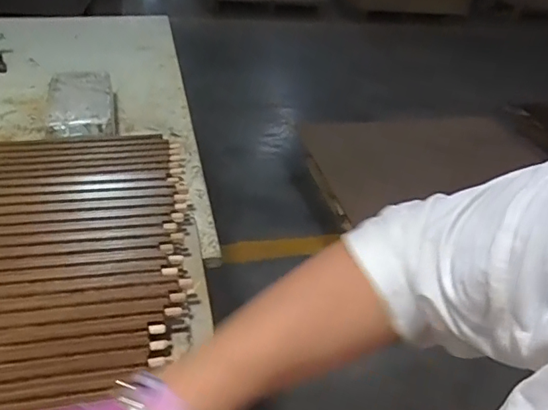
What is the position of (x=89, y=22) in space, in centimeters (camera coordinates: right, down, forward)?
(-51.6, -51.0, 137.6)

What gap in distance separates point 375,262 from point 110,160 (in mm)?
531

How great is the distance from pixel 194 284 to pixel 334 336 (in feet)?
0.968

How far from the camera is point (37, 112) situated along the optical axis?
948 mm

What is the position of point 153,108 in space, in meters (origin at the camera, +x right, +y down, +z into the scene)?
(-0.240, -0.192, 0.979)

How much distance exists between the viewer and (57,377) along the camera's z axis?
0.427m

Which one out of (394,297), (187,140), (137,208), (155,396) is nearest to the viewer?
(155,396)

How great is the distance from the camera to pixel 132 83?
1066 mm

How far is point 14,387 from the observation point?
41.5cm

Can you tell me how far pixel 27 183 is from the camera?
2.191 feet

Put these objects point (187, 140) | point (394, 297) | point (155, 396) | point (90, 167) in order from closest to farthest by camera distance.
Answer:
1. point (155, 396)
2. point (394, 297)
3. point (90, 167)
4. point (187, 140)

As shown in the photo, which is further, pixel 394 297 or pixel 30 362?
pixel 30 362

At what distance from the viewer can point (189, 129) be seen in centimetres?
92.2

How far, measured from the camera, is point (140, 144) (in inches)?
30.09

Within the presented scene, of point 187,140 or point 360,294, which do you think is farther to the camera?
point 187,140

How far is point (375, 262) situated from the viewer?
0.325m

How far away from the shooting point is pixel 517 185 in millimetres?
269

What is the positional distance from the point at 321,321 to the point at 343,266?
0.039 m

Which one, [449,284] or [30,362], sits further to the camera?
[30,362]

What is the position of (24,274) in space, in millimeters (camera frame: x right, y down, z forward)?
(-264, 74, 522)

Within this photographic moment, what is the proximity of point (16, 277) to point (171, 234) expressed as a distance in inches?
6.78

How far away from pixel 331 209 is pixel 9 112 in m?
1.596
